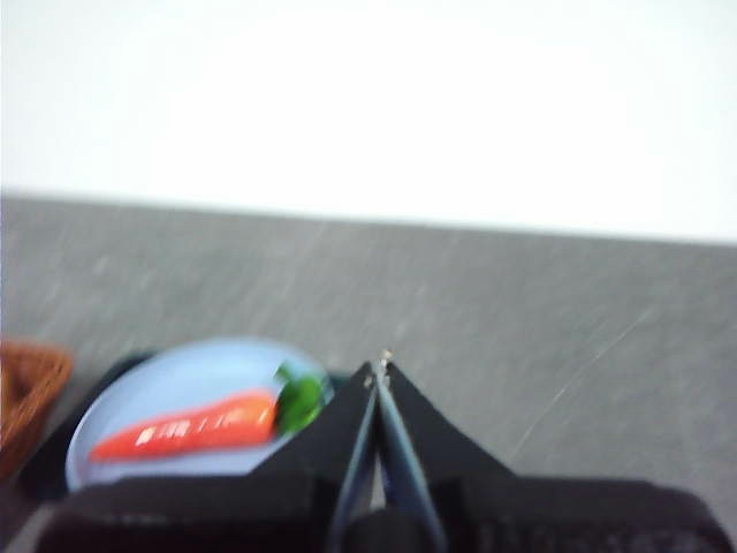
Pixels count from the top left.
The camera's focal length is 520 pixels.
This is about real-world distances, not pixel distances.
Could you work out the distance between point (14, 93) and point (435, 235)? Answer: Taking depth into account, point (14, 93) and point (435, 235) are 26.8 inches apart.
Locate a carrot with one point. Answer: (190, 425)
